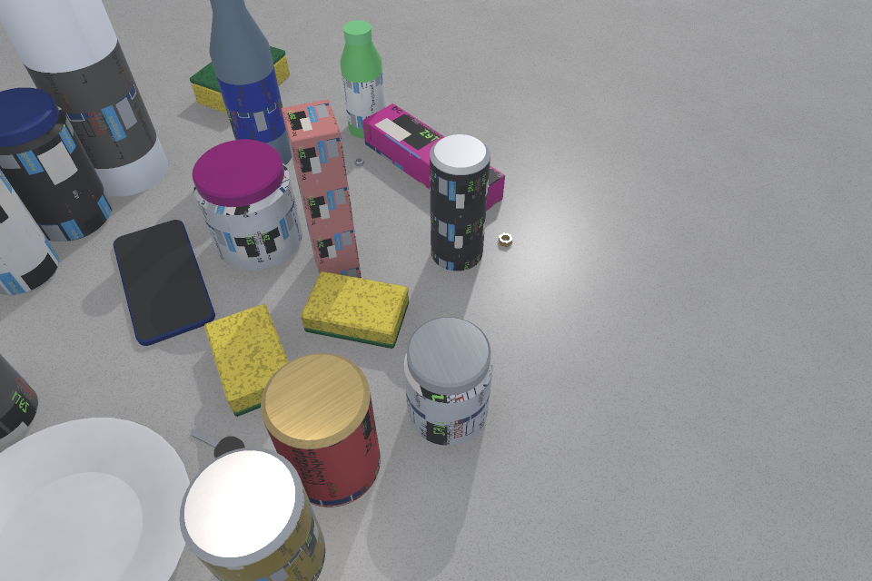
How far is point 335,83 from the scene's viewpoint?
86.1 centimetres

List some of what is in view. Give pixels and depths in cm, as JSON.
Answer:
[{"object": "key", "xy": [221, 445], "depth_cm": 53.1}, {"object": "sponge", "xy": [356, 310], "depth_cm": 59.1}]

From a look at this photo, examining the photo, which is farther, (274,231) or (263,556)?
(274,231)

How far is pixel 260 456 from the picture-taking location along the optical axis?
1.348 feet

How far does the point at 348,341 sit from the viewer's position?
0.599 metres

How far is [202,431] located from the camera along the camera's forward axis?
21.35 inches

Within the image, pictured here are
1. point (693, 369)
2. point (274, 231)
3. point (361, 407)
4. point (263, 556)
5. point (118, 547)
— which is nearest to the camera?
point (263, 556)

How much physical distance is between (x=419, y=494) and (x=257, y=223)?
284 mm

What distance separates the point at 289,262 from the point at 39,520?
0.304 m

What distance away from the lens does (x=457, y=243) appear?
2.020ft

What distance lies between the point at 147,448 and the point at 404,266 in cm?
28.5

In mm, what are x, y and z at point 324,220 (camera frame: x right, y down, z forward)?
(-98, -62, 574)

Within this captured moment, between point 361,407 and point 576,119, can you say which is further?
point 576,119

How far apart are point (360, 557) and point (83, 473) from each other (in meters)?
0.233

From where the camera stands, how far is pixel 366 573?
1.545 feet

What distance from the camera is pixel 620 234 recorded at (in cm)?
68.4

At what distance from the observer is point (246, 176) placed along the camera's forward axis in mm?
591

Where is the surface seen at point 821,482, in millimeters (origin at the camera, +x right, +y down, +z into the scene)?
(304, 152, 513)
